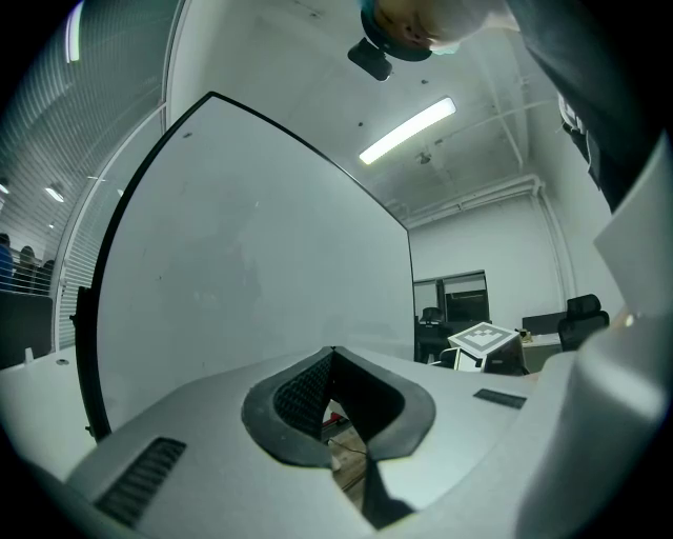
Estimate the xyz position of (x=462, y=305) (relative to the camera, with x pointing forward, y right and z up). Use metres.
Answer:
(2.085, 1.975, -0.607)

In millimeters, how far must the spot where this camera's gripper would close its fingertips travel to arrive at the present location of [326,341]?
269

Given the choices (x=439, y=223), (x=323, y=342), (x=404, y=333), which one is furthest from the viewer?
(x=439, y=223)

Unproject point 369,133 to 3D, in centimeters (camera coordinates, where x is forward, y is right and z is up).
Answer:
(166.2, 42.5, 172.1)

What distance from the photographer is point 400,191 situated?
2.439 meters

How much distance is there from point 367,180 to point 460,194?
1.671 meters

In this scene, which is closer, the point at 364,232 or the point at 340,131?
the point at 364,232

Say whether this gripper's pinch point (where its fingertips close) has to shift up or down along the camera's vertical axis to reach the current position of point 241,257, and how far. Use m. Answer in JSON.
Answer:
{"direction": "up", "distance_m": 0.071}

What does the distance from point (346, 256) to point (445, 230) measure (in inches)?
116.76

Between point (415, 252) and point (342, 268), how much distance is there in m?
2.890

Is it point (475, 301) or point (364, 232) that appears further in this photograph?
point (475, 301)

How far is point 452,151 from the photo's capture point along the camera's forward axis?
5.338 ft

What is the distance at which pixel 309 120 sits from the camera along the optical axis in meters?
1.558

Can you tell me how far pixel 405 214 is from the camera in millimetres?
2887

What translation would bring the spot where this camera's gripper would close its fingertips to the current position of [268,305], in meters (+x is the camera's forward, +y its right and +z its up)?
(0.165, -0.133, -0.018)

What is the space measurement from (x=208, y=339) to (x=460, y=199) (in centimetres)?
338.3

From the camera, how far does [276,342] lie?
10.58 inches

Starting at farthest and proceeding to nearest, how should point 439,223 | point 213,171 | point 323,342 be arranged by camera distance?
point 439,223 → point 323,342 → point 213,171

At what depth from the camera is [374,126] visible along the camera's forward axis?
5.176 ft

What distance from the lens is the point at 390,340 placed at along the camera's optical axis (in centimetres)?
54.4

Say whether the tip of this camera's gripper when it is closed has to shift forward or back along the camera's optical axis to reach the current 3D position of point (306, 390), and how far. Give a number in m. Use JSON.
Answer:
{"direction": "back", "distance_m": 0.040}

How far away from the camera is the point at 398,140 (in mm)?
1302

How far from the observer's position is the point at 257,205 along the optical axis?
29.4cm

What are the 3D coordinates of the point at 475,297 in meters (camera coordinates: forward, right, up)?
(1.964, 2.141, -0.464)

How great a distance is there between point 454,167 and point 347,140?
1.656 m

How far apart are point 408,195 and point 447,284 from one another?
1.660m

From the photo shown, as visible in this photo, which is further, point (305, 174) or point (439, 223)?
point (439, 223)
